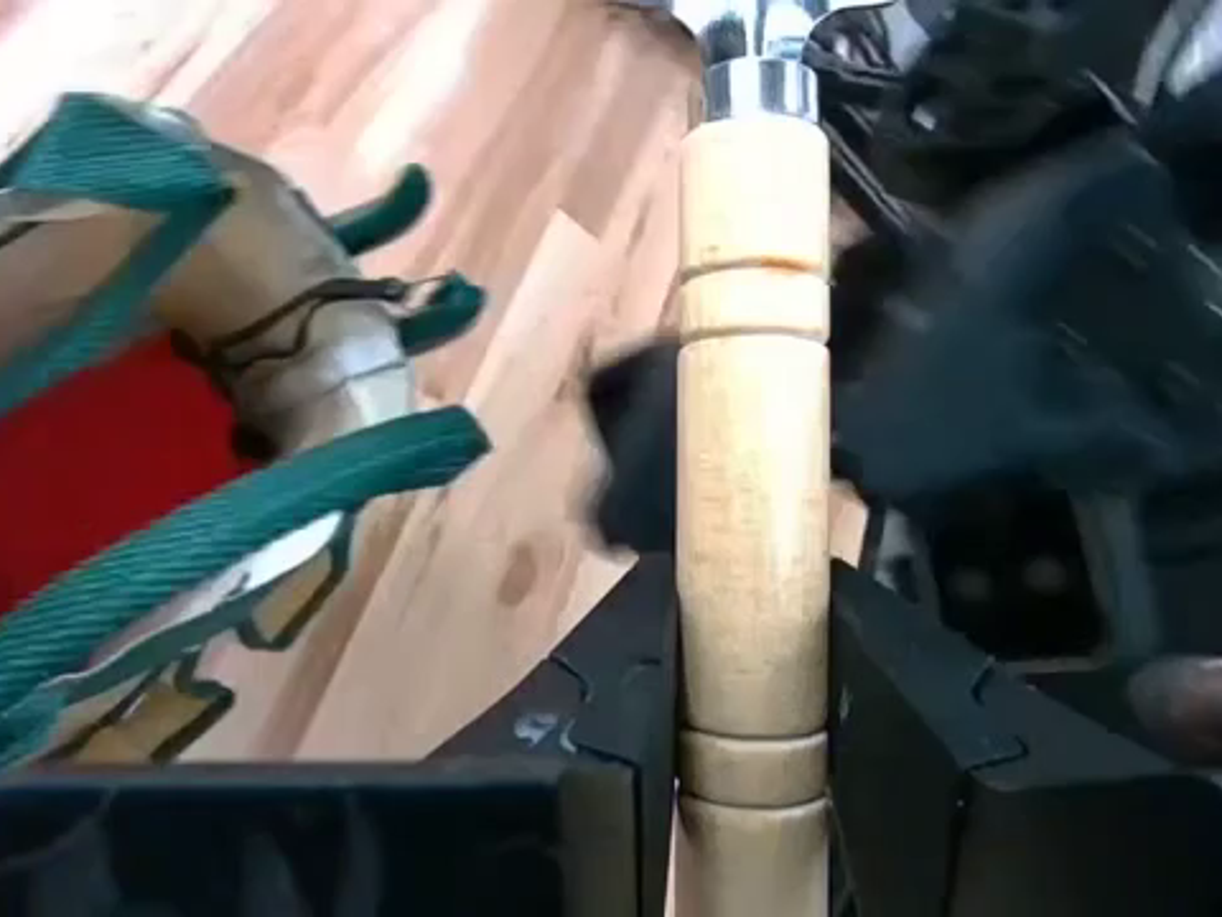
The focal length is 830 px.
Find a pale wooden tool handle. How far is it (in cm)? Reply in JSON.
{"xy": [754, 436], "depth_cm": 9.2}
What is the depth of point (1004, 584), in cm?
21.1
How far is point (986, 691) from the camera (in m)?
0.069
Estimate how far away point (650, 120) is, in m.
0.548
